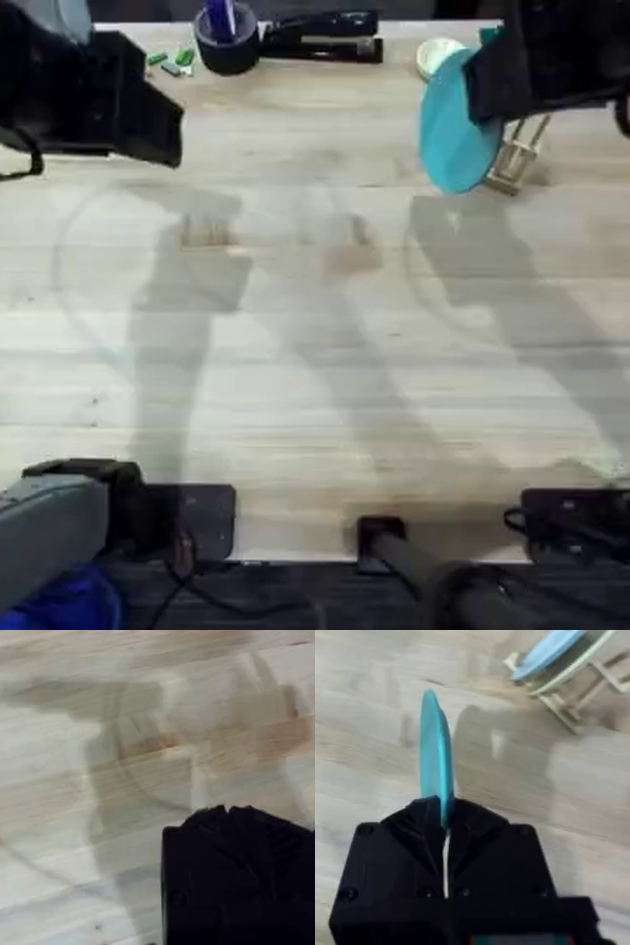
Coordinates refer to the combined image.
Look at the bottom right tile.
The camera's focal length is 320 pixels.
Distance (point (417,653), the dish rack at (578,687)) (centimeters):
20.3
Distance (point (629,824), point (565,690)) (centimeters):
19.0
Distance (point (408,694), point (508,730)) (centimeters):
13.7
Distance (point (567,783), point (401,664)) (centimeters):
26.1
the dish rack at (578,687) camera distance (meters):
0.402
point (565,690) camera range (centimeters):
40.3
